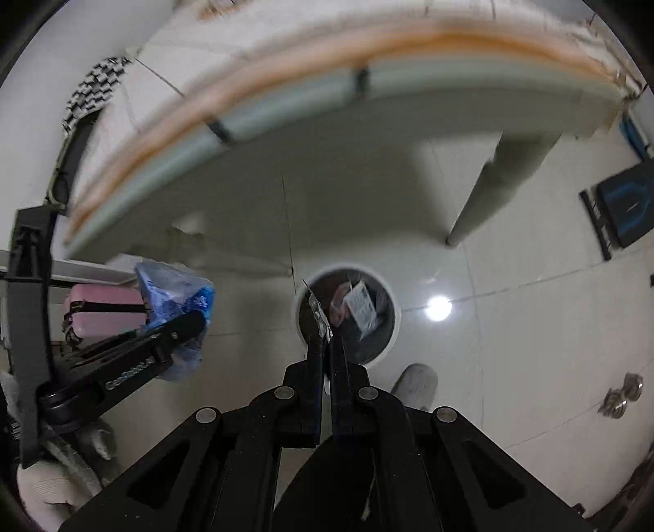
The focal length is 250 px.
closer one? the spot at (285, 95) / the spot at (486, 318)
Answer:
The spot at (285, 95).
Which has the lower depth value, the spot at (469, 214) or the spot at (449, 283)?
Answer:
The spot at (469, 214).
I'm wondering how far the spot at (285, 95) is from the spot at (449, 283).
Answer:
Approximately 30.0 inches.
Is the spot at (511, 335) out past 37 inches from the camera?
Answer:
Nope.
Please report the distance between the lens and the spot at (137, 442).
Answer:
Approximately 43.4 inches.
